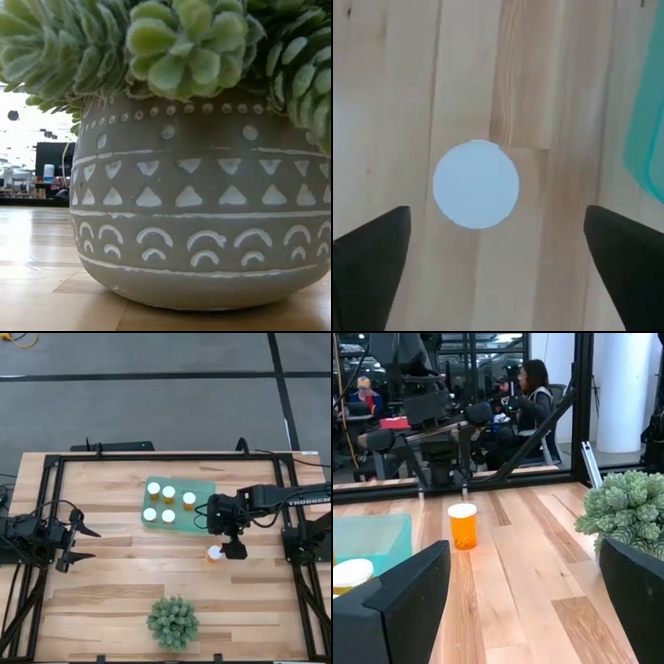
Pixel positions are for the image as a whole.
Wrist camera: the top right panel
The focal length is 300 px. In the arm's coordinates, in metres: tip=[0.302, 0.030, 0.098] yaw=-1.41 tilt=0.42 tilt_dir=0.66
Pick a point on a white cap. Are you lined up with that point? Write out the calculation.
White cap: at (476, 183)
Spot straight below the gripper: (509, 200)
Gap right in the picture ≈ -0.017 m
Gap up in the picture ≈ 0.009 m
Picture right, in the arm's axes = (cos(yaw), sin(yaw)) = (cos(-1.41), sin(-1.41)) = (0.160, -0.987)
Picture up, in the arm's axes = (-sin(yaw), cos(yaw)) = (0.987, 0.160)
Move = gap right · picture right + gap up · picture up = -0.017 · (0.160, -0.987) + 0.009 · (0.987, 0.160) = (0.006, 0.018) m
Target = tip + move = (0.302, 0.030) + (0.006, 0.018) = (0.308, 0.048) m
Distance to move = √(0.006² + 0.018²) = 0.019 m
Lined up (within 0.02 m)? 0.019 < 0.02, so yes
